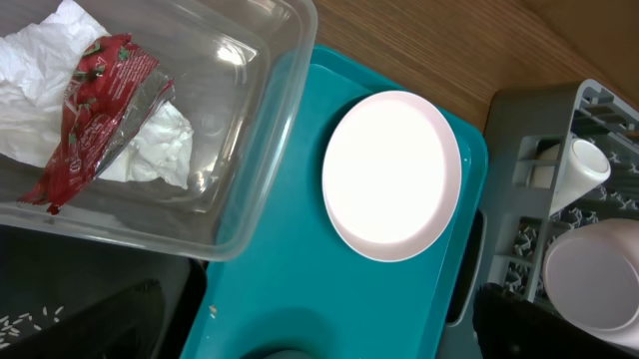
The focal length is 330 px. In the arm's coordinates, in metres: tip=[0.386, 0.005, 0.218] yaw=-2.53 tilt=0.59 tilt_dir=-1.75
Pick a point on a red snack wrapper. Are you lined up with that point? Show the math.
Red snack wrapper: at (118, 89)
Spot straight below the gripper: (235, 221)
Error right in the image ≈ -0.070 m
Error up in the image ≈ 0.085 m
Image right, in the arm's axes = (cos(yaw), sin(yaw)) = (cos(-2.53), sin(-2.53)) = (-0.819, -0.574)
Image up, in the arm's axes = (-sin(yaw), cos(yaw)) = (0.574, -0.819)
Move = error right · image right + error up · image up = -0.070 · (-0.819, -0.574) + 0.085 · (0.574, -0.819) = (0.106, -0.029) m
New position = tip + move = (0.386, 0.005) + (0.106, -0.029) = (0.492, -0.024) m
Length of the move = √(0.106² + (-0.029)²) = 0.110 m
Lined up (within 0.02 m)? 0.110 ≥ 0.02, so no
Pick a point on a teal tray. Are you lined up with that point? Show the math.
Teal tray: at (305, 297)
Spot straight below the gripper: (235, 221)
Error right in the image ≈ 0.090 m
Error up in the image ≈ -0.105 m
Image right, in the arm's axes = (cos(yaw), sin(yaw)) = (cos(-2.53), sin(-2.53)) = (-0.819, -0.574)
Image up, in the arm's axes = (-sin(yaw), cos(yaw)) = (0.574, -0.819)
Move = error right · image right + error up · image up = 0.090 · (-0.819, -0.574) + (-0.105) · (0.574, -0.819) = (-0.134, 0.034) m
New position = tip + move = (0.386, 0.005) + (-0.134, 0.034) = (0.252, 0.039) m
Length of the move = √((-0.134)² + 0.034²) = 0.138 m
Lined up (within 0.02 m)? 0.138 ≥ 0.02, so no
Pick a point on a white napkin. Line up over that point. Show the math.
White napkin: at (41, 50)
Spot straight below the gripper: (235, 221)
Error right in the image ≈ -0.117 m
Error up in the image ≈ 0.112 m
Image right, in the arm's axes = (cos(yaw), sin(yaw)) = (cos(-2.53), sin(-2.53)) = (-0.819, -0.574)
Image up, in the arm's axes = (-sin(yaw), cos(yaw)) = (0.574, -0.819)
Move = error right · image right + error up · image up = -0.117 · (-0.819, -0.574) + 0.112 · (0.574, -0.819) = (0.160, -0.025) m
New position = tip + move = (0.386, 0.005) + (0.160, -0.025) = (0.546, -0.020) m
Length of the move = √(0.160² + (-0.025)²) = 0.162 m
Already lined up (within 0.02 m)? 0.162 ≥ 0.02, so no
